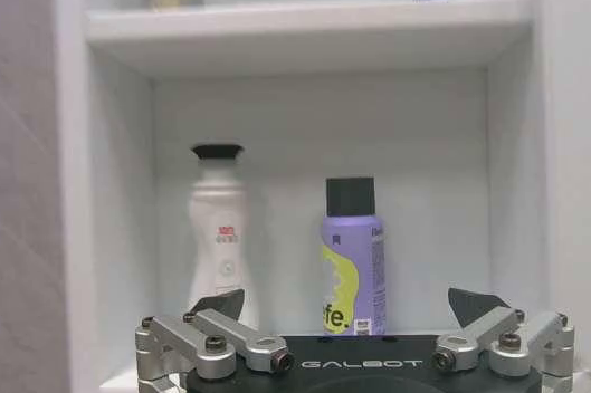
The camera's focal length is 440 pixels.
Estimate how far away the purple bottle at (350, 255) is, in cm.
31.9
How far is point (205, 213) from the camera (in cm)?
30.9
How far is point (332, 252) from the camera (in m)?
0.309
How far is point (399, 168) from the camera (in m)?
0.358
